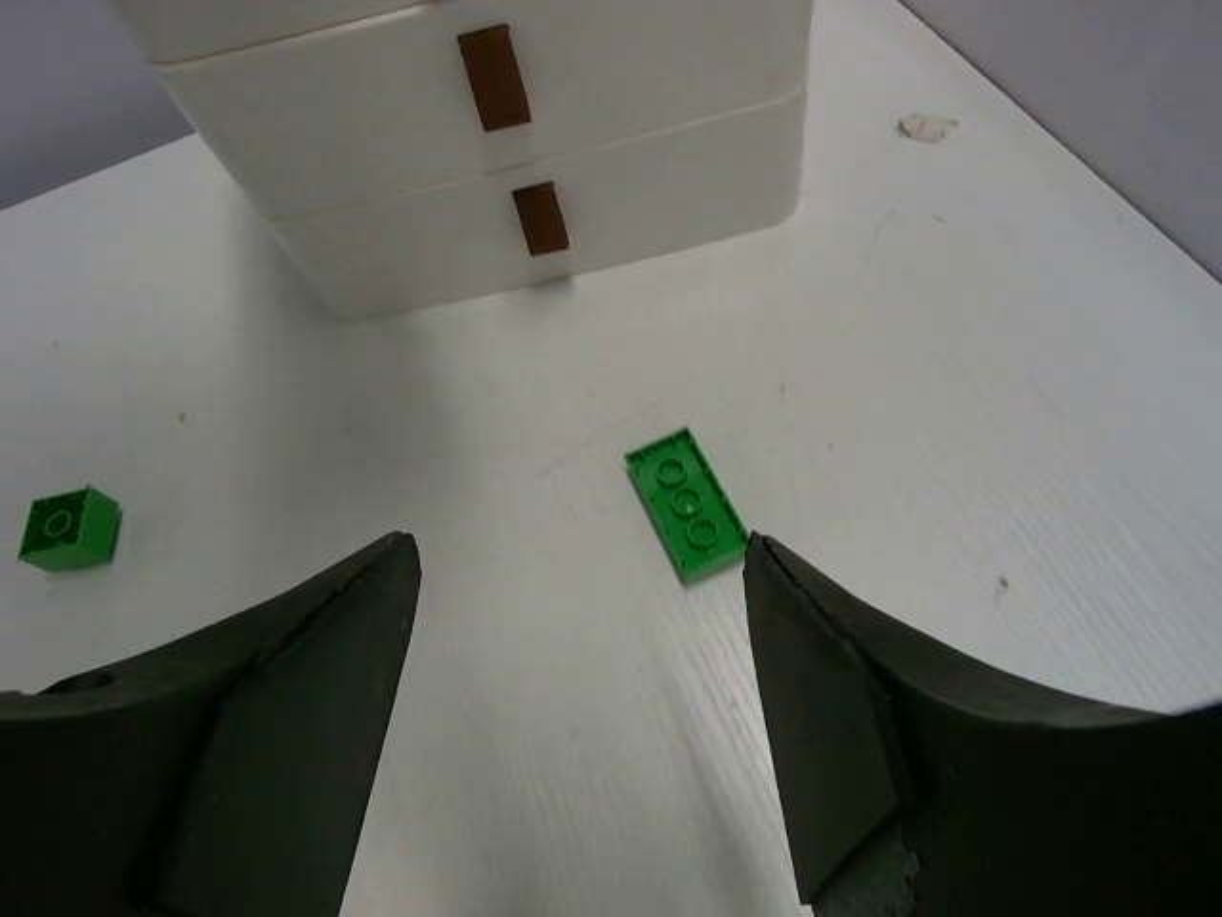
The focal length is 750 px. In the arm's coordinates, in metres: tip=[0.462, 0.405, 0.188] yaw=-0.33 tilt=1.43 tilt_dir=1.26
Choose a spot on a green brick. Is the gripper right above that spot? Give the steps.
Green brick: pixel (684, 501)
Spot straight below the gripper: (653, 728)
Gap right in the picture ~ 0.016 m
Gap up in the picture ~ 0.092 m
Picture right, in the arm's axes = (cos(yaw), sin(yaw)) = (cos(-0.33), sin(-0.33)) = (0.946, -0.324)
Picture up, in the arm's axes = (-sin(yaw), cos(yaw)) = (0.324, 0.946)
Move = gap right * picture right + gap up * picture up = 0.016 * (0.946, -0.324) + 0.092 * (0.324, 0.946) = (0.045, 0.082) m
New position = tip + move = (0.462, 0.405) + (0.045, 0.082) = (0.507, 0.487) m
Length of the move = sqrt(0.045**2 + 0.082**2) = 0.094 m
Lined up (within 0.02 m)? 0.094 >= 0.02, so no
